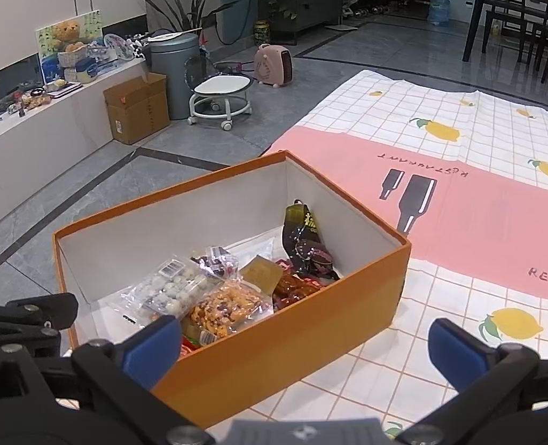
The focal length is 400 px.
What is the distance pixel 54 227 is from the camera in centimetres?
125.3

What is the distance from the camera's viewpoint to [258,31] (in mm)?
2955

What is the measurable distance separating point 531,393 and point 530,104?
268.3cm

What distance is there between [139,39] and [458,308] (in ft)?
6.533

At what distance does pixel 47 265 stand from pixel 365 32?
3449 mm

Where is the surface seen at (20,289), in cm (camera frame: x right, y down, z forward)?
(-76.7, 19.7, 101.8)

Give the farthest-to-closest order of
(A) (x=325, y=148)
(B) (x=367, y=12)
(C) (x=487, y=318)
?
(B) (x=367, y=12), (A) (x=325, y=148), (C) (x=487, y=318)

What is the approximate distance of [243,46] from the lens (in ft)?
9.446

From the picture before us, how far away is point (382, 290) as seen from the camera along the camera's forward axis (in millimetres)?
353

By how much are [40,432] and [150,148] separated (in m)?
1.707

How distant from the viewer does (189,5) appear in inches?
83.67

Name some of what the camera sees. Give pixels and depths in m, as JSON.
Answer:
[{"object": "dark wrapper", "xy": [307, 240], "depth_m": 0.458}, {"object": "orange box", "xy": [291, 347], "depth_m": 0.319}, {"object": "tablecloth-covered table", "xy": [473, 208], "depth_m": 0.567}, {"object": "nut mix bag", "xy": [225, 307], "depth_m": 0.367}]

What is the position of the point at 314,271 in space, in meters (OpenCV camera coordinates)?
(0.044, 0.054, 0.436)

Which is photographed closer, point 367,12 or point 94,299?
point 94,299

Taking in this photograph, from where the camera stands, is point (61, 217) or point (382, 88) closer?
point (382, 88)

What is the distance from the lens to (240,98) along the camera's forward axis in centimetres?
174.3

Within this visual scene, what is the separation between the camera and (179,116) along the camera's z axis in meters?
1.834

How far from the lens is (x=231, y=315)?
0.363m
